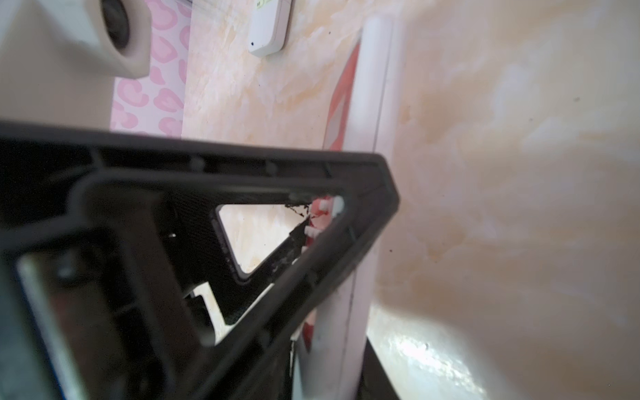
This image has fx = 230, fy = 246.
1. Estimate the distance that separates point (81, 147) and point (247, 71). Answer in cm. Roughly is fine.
They're about 28 cm apart.
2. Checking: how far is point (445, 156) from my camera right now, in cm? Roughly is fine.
I'd say 11 cm.
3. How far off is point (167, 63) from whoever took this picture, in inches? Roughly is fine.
The camera is 22 in from point (167, 63).
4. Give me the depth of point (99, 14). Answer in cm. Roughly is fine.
It's roughly 7 cm from the lens.
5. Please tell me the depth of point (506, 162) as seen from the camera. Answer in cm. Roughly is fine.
Around 9 cm.
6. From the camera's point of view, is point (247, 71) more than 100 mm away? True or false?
true
